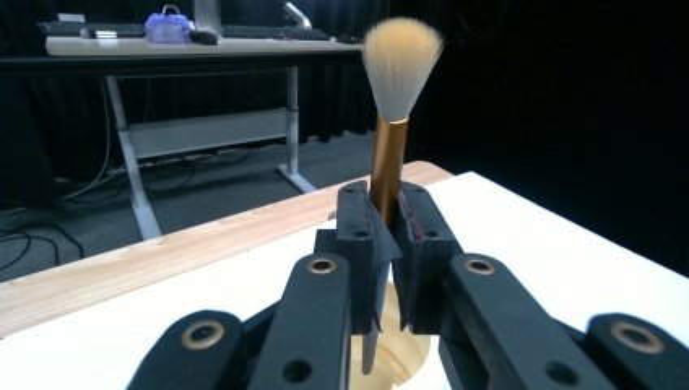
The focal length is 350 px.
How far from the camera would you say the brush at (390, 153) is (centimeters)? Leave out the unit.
9.4
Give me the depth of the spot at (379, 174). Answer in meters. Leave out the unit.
0.098
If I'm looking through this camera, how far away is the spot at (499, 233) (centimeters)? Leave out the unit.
43.7
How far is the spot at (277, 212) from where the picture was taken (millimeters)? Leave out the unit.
472
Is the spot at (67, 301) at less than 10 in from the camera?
no
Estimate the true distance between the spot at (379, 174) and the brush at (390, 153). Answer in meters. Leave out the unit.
0.007
